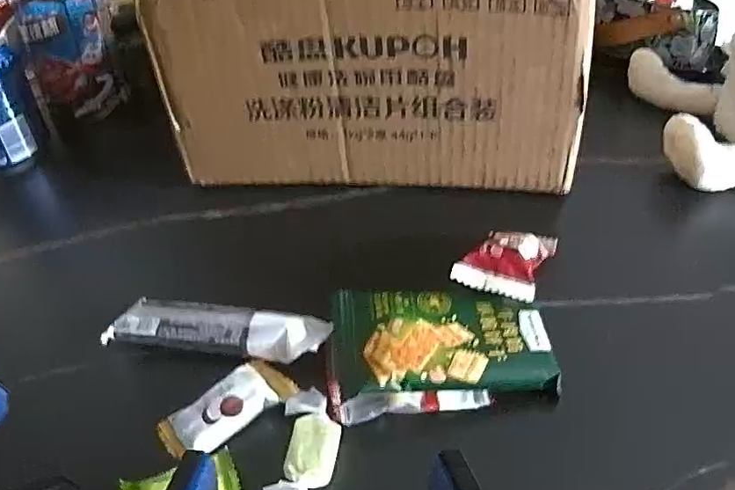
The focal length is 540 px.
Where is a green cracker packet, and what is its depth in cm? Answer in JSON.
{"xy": [394, 340], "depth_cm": 20.4}
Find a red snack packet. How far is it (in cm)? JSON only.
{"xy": [506, 260], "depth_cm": 21.5}
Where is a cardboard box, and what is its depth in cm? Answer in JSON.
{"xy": [413, 41], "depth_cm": 23.4}
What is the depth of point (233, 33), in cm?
24.8
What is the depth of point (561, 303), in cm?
23.3
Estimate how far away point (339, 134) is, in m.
0.285
